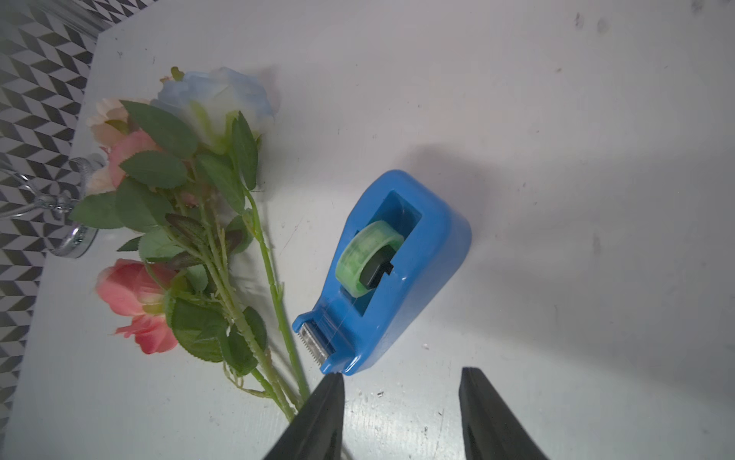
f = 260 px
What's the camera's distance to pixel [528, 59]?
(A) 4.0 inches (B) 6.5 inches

(B) 6.5 inches

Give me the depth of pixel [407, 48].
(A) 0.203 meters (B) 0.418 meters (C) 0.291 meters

(A) 0.203 meters

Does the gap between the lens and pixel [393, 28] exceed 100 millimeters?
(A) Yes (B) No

(A) Yes

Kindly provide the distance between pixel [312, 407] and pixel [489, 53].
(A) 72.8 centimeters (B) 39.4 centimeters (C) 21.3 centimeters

(C) 21.3 centimeters

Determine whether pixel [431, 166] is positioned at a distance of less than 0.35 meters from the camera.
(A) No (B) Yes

(B) Yes

